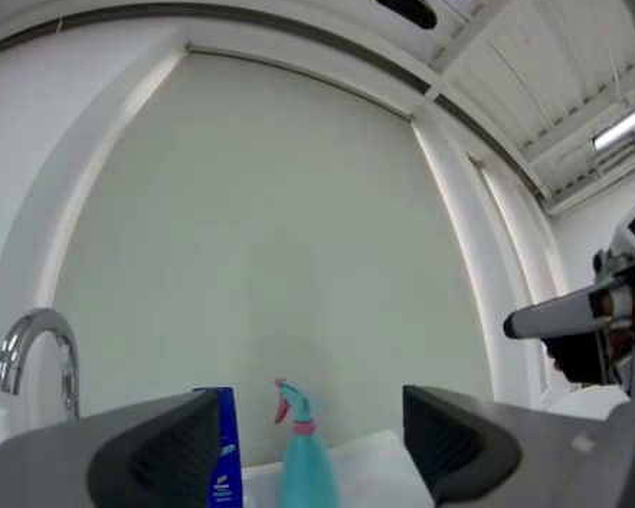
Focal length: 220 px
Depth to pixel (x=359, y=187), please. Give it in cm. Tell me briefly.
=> Depth: 83 centimeters.
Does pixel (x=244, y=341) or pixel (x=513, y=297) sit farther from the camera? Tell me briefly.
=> Looks like pixel (x=513, y=297).
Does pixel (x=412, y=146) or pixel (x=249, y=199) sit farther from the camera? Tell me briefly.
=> Looks like pixel (x=412, y=146).
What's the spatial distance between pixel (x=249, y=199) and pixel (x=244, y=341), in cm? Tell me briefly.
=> Just about 39 centimeters.
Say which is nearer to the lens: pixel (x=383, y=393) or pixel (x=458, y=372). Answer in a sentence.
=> The closer one is pixel (x=383, y=393).
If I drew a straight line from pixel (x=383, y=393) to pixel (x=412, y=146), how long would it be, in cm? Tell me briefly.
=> Just about 138 centimeters.
